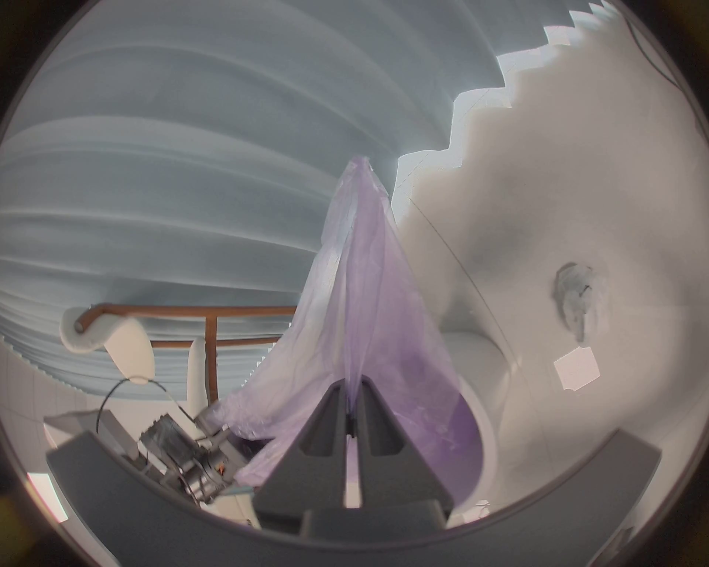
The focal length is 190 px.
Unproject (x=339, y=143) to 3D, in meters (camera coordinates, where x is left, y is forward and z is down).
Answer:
(0.028, 0.309, -0.259)

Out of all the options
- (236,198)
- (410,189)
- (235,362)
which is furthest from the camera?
(235,362)

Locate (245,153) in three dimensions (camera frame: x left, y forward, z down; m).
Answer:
(0.175, 0.243, -0.204)

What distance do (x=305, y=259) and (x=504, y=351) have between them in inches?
22.59

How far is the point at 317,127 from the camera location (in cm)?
27.4

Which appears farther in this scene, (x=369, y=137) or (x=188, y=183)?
(x=369, y=137)

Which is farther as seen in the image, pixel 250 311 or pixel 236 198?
pixel 250 311

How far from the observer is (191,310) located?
14.57 inches

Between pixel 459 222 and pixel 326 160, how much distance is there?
285 millimetres

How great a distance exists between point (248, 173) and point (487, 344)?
568mm

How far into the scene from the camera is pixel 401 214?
47.0 centimetres

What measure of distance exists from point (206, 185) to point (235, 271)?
0.240 meters

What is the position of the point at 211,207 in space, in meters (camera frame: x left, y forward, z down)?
(0.277, 0.300, -0.144)

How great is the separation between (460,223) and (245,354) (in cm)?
120.3

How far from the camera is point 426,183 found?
1.343 ft

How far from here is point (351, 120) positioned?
0.304 meters

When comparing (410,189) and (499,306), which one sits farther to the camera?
(410,189)

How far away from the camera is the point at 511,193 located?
26.3cm

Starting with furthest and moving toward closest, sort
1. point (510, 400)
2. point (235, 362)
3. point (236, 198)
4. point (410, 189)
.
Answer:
point (235, 362)
point (410, 189)
point (236, 198)
point (510, 400)

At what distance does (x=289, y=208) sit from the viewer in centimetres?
40.1

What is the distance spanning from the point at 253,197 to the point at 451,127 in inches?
17.22

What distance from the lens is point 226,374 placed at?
3.969 feet

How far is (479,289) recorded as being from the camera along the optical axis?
0.314 metres
